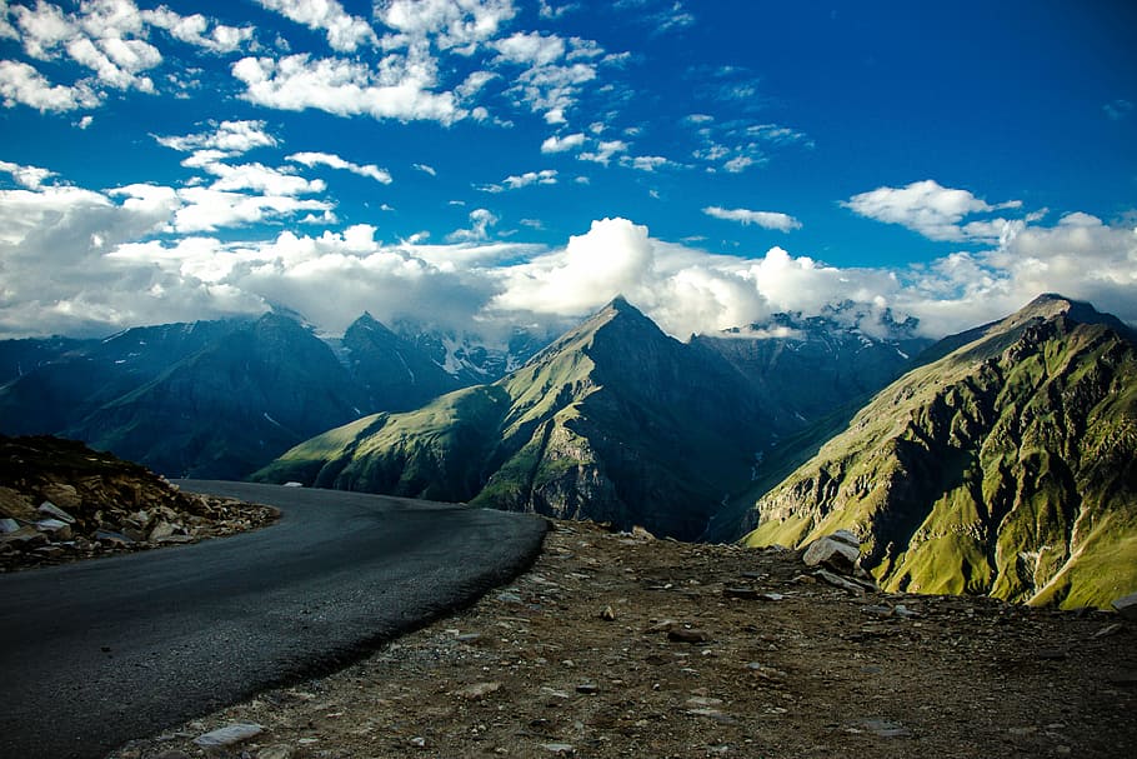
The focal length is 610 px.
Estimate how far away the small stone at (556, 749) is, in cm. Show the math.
Endpoints: (541, 747), (575, 750)
True span: about 39.4 cm
Apparent span = sqrt((575 - 541)^2 + (750 - 747)^2) = 34 px
Depth = focal length * true span / apparent span = 610 * 39.4 / 34 = 706.9 cm
